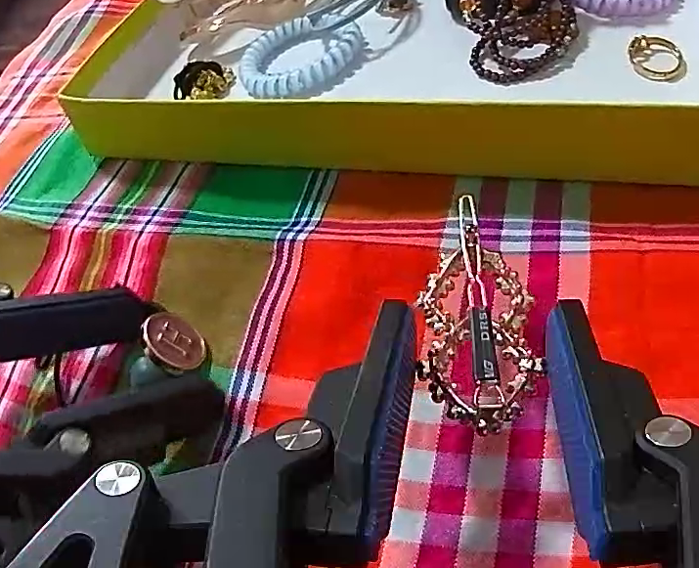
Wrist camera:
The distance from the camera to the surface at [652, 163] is 16 cm.
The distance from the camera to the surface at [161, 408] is 15 cm.
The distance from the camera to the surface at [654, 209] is 16 cm.
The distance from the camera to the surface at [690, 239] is 15 cm.
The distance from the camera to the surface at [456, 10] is 23 cm.
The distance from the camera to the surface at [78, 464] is 12 cm.
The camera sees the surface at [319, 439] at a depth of 9 cm.
